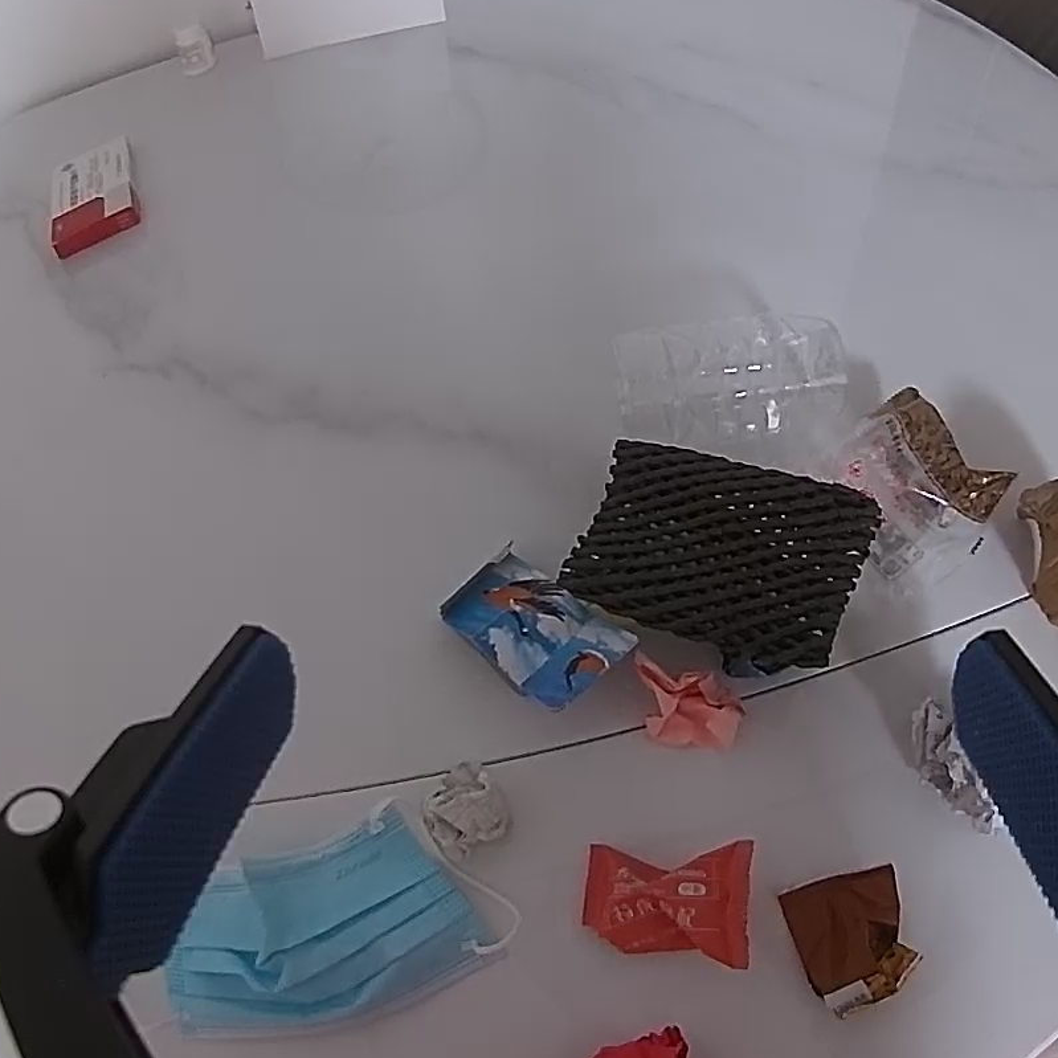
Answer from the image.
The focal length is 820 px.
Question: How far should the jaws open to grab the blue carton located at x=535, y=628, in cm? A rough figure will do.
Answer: roughly 5 centimeters

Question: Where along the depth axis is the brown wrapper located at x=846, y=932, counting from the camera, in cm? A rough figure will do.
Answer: About 29 centimeters.

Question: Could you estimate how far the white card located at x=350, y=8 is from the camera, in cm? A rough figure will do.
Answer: The depth is 69 centimeters.

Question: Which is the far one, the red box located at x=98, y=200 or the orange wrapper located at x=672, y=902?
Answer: The red box, I'd say.

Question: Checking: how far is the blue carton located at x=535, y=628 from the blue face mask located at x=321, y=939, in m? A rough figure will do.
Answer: About 0.17 meters, straight-line.

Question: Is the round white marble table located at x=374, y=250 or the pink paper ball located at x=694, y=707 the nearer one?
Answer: The pink paper ball is closer to the camera.

